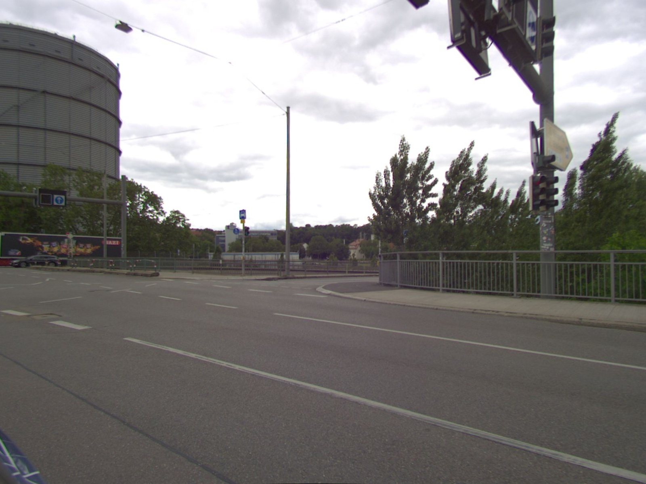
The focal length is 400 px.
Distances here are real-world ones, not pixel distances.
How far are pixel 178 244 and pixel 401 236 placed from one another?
64.0 m

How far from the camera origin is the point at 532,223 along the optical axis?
97.7ft

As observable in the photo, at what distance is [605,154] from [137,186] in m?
57.9

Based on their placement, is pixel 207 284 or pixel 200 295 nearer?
pixel 200 295

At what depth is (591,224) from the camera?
825 inches

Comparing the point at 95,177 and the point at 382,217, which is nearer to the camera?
the point at 382,217

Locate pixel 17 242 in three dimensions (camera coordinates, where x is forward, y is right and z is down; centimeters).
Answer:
(4628, -3552, 6)

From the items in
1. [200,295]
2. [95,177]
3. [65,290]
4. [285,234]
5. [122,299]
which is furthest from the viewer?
[95,177]

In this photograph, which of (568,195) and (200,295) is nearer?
(200,295)

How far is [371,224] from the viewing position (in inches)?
714

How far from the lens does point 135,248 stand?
61.3 m

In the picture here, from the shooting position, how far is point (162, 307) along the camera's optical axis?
1099 cm

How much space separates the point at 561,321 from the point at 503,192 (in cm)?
1959

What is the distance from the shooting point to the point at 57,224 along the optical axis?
197 ft

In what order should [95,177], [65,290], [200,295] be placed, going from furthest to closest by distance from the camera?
[95,177] → [65,290] → [200,295]

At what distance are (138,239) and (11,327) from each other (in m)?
58.1

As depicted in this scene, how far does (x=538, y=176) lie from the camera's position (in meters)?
10.3

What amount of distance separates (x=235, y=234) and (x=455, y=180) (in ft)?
44.6

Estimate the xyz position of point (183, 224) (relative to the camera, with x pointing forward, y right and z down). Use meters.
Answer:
(68.34, -23.82, -2.84)

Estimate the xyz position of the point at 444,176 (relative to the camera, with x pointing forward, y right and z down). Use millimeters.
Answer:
(21527, 6460, -3423)

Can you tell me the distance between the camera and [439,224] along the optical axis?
17.3m

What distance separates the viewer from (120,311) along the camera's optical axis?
406 inches

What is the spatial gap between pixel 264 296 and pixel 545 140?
976 centimetres
